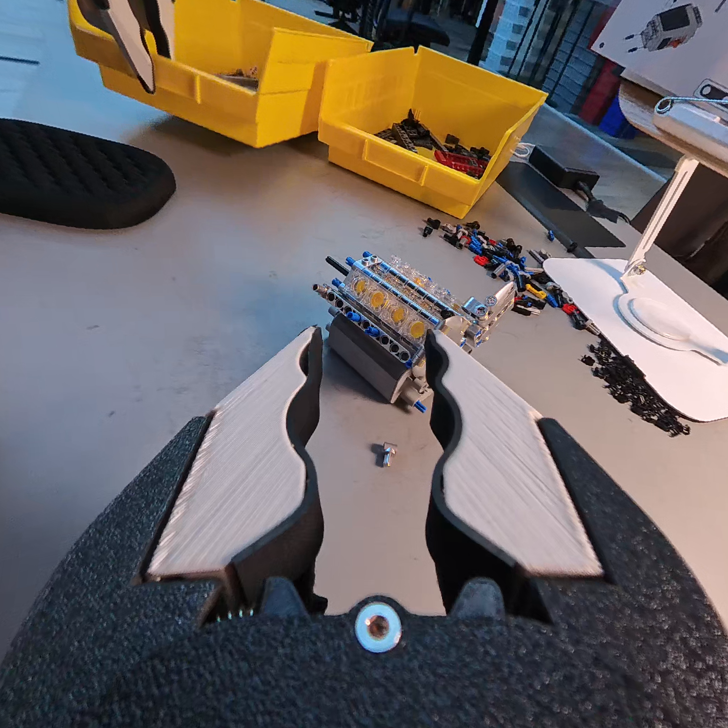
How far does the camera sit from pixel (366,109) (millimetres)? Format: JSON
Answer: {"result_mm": 548}
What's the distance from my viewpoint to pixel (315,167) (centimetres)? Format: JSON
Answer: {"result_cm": 49.2}
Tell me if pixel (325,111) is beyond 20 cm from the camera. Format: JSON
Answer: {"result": true}
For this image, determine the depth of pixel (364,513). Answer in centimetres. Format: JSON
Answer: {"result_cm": 21.0}
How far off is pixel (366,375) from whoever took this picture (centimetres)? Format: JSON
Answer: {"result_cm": 26.6}
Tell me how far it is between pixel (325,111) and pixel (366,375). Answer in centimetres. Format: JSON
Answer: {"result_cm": 36.2}
